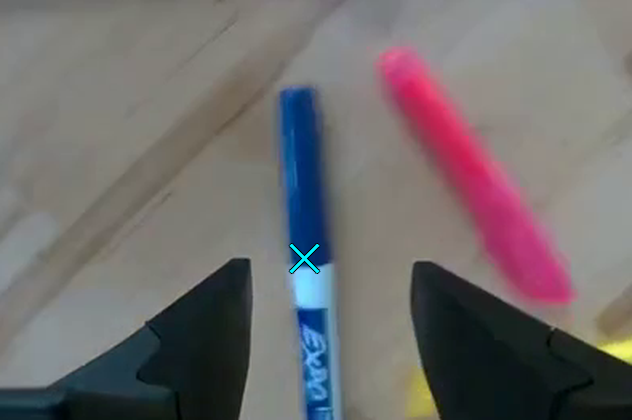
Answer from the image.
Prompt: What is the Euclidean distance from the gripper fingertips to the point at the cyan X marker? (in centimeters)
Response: Around 2.9cm

